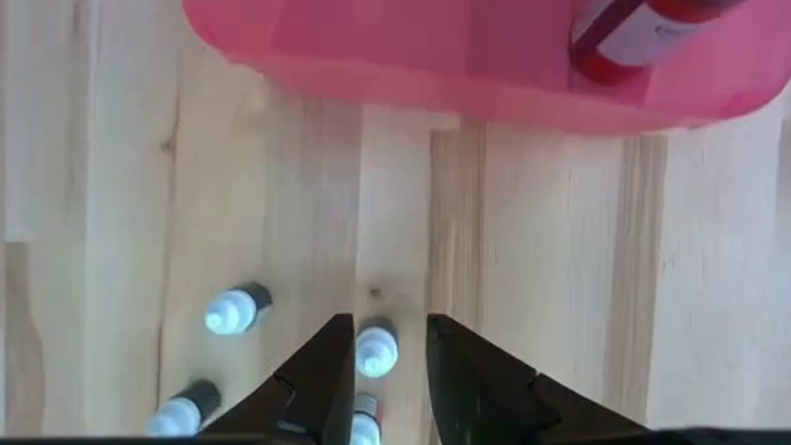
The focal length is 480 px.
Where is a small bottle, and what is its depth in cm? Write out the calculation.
Pixel: (237, 307)
Edge pixels: (222, 292), (252, 323)
Apparent span = √((252 − 222)² + (323 − 292)²) = 43 px
Real span ≈ 1.8 cm
Distance = focal length × real span / apparent span = 480 × 1.8 / 43 = 20.1 cm
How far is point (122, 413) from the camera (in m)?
0.233
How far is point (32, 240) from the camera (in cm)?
23.4
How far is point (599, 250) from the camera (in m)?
0.205
